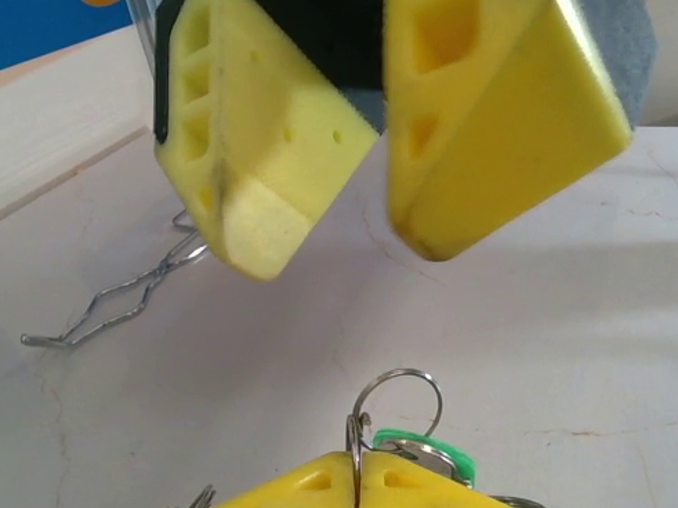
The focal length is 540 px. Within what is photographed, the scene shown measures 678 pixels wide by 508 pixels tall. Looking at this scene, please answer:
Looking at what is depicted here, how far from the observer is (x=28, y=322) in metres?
0.42

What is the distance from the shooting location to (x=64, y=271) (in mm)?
479

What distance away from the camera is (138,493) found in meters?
0.27

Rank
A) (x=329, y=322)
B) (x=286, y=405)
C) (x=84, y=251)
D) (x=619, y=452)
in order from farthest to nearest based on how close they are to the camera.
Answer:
(x=84, y=251) → (x=329, y=322) → (x=286, y=405) → (x=619, y=452)

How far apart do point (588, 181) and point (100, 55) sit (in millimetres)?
635

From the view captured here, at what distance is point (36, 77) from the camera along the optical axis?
26.02 inches

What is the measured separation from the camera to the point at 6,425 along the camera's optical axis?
0.33 m

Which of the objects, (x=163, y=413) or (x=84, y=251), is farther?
(x=84, y=251)

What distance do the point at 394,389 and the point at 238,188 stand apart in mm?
227

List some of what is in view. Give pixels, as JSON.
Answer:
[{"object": "green tag", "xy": [463, 463]}]

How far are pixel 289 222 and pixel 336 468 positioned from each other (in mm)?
55

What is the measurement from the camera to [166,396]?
1.084 ft

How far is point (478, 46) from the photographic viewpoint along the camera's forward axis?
0.226ft

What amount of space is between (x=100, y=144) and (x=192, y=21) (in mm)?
708

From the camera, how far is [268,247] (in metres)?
0.11

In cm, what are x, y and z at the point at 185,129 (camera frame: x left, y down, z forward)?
(3.2, -2.6, 11.6)

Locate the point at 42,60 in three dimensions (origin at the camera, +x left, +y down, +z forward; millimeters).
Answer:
(356, -232, 665)

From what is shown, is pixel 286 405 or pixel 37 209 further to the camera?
pixel 37 209
